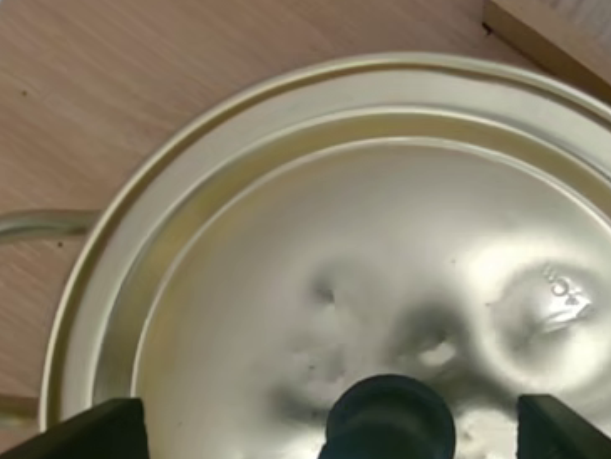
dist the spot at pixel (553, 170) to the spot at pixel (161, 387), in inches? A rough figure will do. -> roughly 4 in
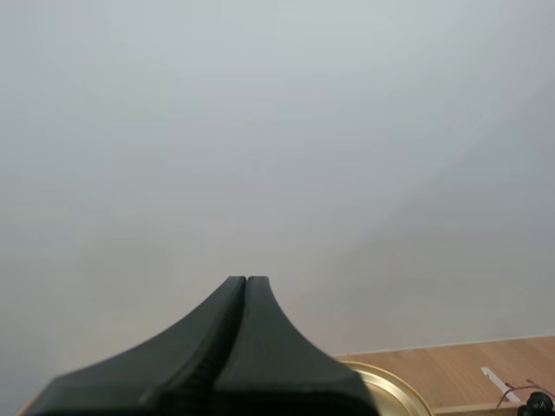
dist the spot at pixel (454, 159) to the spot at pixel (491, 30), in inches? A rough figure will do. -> roughly 7 in
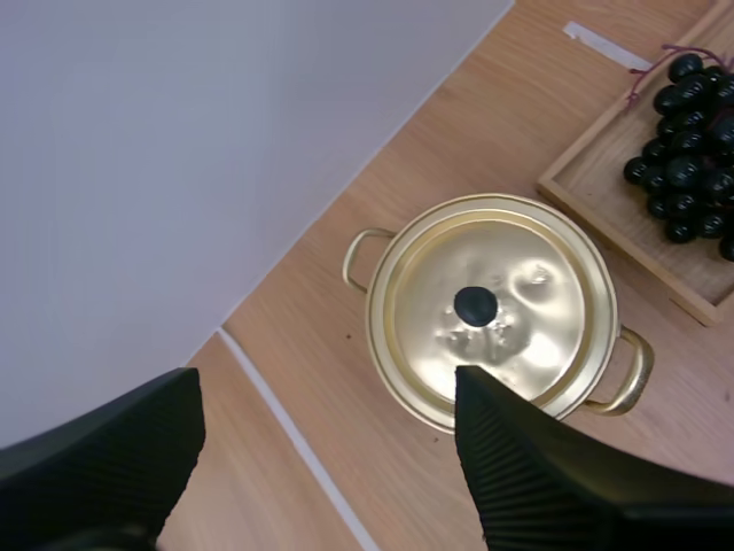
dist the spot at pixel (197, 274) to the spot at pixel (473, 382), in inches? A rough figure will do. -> roughly 14 in
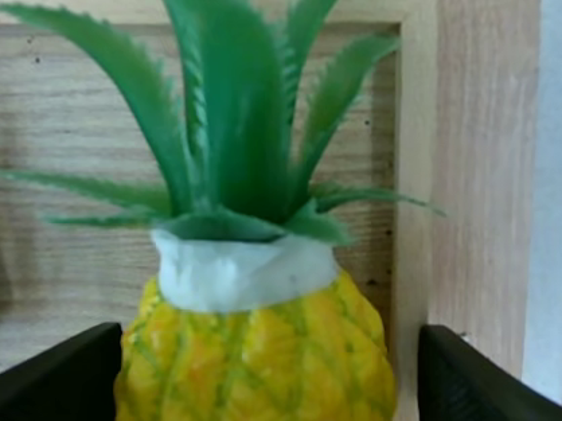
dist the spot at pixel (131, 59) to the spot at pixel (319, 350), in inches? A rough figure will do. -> roughly 2 in
